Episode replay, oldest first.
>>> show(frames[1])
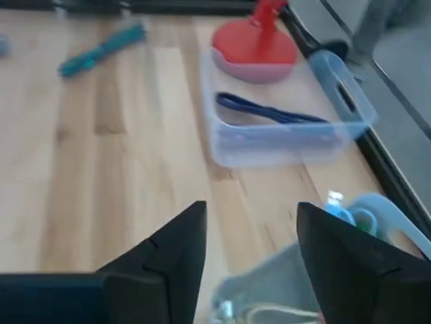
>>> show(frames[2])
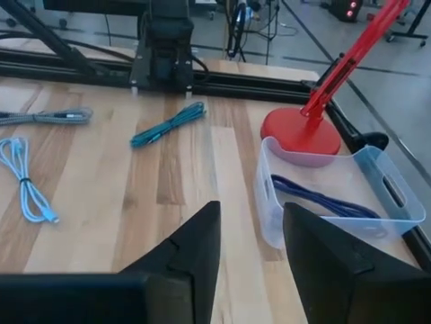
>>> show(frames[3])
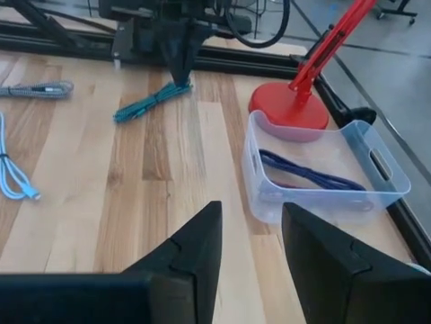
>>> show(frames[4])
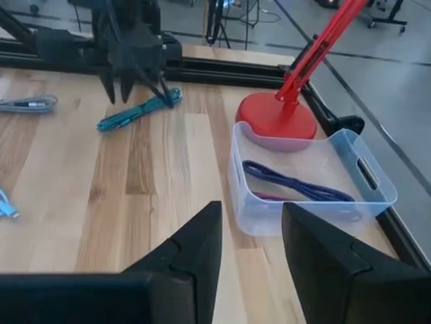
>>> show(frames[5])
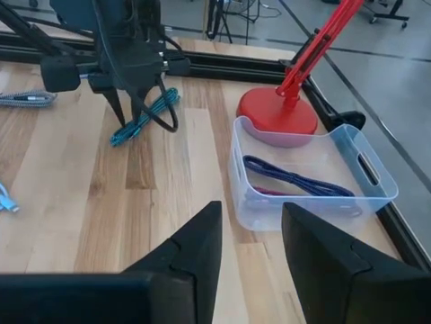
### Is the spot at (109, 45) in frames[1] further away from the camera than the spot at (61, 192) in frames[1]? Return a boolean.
true

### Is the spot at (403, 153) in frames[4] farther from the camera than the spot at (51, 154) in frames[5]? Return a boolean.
true

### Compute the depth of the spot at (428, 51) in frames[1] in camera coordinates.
2419 mm

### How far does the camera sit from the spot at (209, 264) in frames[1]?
283 mm

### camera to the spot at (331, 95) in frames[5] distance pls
2469 mm

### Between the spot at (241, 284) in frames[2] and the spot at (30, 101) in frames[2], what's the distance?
452 mm

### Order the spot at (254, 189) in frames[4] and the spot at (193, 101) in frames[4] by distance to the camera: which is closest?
the spot at (254, 189) in frames[4]

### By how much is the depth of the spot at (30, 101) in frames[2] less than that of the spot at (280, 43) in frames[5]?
2557 mm

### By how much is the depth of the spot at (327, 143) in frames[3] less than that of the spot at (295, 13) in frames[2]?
3743 mm

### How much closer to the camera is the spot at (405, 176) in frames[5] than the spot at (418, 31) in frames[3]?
2000 mm

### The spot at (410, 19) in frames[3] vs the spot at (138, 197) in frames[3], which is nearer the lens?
the spot at (138, 197) in frames[3]

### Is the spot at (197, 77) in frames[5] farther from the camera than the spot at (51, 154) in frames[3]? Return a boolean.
true

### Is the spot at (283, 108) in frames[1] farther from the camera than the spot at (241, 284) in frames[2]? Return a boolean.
true

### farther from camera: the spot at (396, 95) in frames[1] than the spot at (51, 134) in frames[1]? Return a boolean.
true

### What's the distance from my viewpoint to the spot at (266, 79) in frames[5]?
610 mm

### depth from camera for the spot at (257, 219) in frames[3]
370 mm

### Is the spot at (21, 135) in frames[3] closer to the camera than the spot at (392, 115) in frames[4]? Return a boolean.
true

